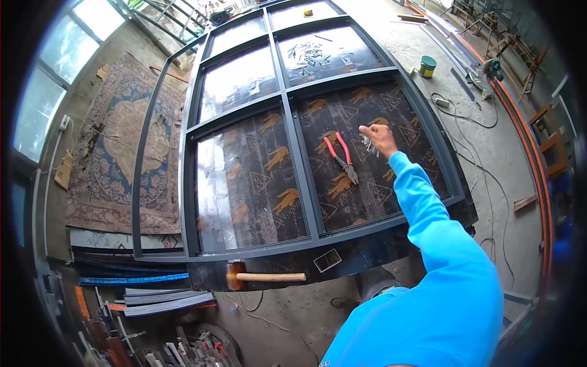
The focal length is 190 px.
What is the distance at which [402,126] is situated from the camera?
1.994ft

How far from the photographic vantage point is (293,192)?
2.120ft

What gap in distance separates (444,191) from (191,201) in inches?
39.28

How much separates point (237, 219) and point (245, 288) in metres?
0.268

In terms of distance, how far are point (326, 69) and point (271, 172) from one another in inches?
21.39

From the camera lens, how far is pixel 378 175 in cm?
59.2

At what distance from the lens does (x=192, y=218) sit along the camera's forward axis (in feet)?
2.263

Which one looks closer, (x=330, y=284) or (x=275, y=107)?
(x=275, y=107)

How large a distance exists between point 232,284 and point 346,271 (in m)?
0.399

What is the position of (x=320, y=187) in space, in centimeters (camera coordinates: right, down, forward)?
(7.1, 2.4, 63.1)

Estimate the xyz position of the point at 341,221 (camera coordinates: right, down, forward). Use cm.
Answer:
(13.4, 13.1, 58.2)

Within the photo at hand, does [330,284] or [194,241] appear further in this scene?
[330,284]

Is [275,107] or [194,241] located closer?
[194,241]

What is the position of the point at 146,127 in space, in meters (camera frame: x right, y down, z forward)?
(-1.110, -0.387, 0.978)

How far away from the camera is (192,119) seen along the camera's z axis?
2.761 feet

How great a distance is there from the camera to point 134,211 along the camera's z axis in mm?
786

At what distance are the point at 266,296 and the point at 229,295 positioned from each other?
0.369 metres

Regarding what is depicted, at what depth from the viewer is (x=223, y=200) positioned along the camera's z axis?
70.3 cm

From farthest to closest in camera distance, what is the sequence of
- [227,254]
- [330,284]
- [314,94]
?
[330,284], [314,94], [227,254]

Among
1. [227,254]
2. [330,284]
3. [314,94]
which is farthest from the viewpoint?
[330,284]

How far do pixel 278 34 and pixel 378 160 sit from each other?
97.1 cm

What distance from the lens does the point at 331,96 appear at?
2.361 ft

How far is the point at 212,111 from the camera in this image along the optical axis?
6.479ft
